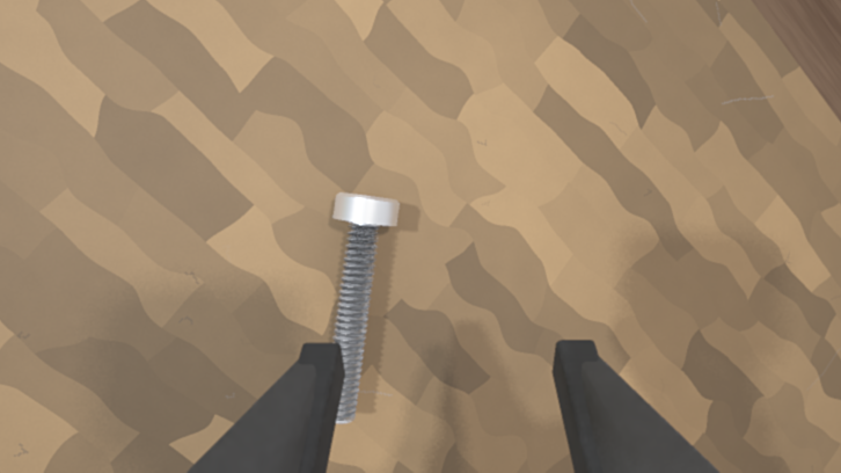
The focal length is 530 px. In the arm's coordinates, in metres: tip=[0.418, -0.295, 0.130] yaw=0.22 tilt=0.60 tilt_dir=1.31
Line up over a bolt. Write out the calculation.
Bolt: pixel (357, 285)
Where the gripper would land if lowered straight down: (377, 287)
Error right in the image ≈ -0.010 m
Error up in the image ≈ 0.004 m
Image right, in the arm's axes = (cos(yaw), sin(yaw)) = (cos(0.22), sin(0.22)) = (0.976, 0.218)
Image up, in the arm's axes = (-sin(yaw), cos(yaw)) = (-0.218, 0.976)
Move = error right · image right + error up · image up = -0.010 · (0.976, 0.218) + 0.004 · (-0.218, 0.976) = (-0.011, 0.002) m
Target = tip + move = (0.418, -0.295) + (-0.011, 0.002) = (0.407, -0.293) m
Distance to move = √((-0.011)² + 0.002²) = 0.011 m
Lined up before the move (within 0.02 m)? 0.011 < 0.02, so yes
